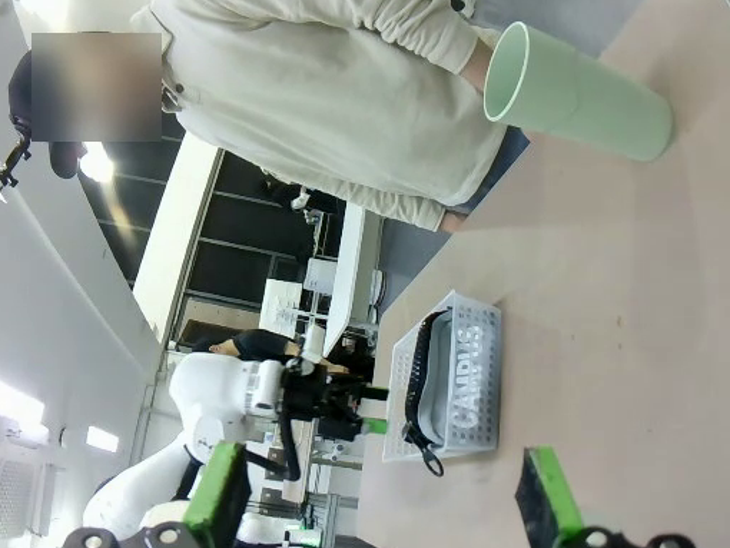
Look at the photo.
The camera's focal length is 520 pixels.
how far away is point (404, 93) from the camera in this shot Answer: 31.3in.
which one is more distant point (412, 77) or point (473, 344) Answer: Point (412, 77).
Range to point (348, 46)? Answer: 30.1in.
Any idea how far point (412, 77) is from point (404, 93)? Answer: 1.1in.
Point (387, 0): more than 20in from the lens or not? Answer: Yes.
For this image, determine the depth of point (302, 15). Answer: 27.6in.
What is the Euclidean distance between point (387, 0) and point (302, 15)? Answer: 4.9in.
From this vantage point, how far off is point (265, 50)? Answer: 29.0in.
